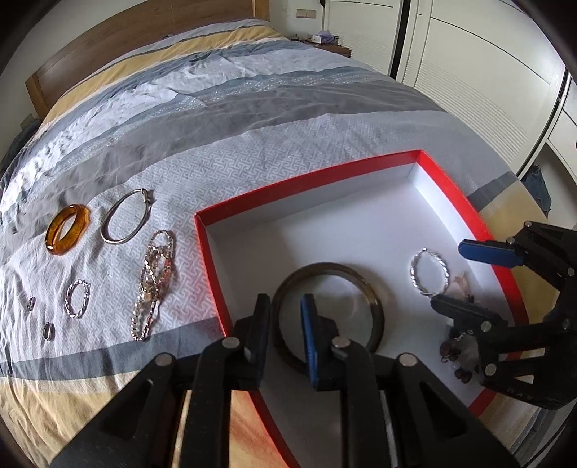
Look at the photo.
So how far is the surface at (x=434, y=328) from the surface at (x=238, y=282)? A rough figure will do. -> About 148 mm apart.
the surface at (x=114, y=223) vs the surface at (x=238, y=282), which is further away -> The surface at (x=114, y=223) is further away.
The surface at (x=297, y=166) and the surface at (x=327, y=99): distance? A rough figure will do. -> It comes to 179 mm.
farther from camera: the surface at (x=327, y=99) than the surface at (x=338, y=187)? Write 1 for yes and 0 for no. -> 1
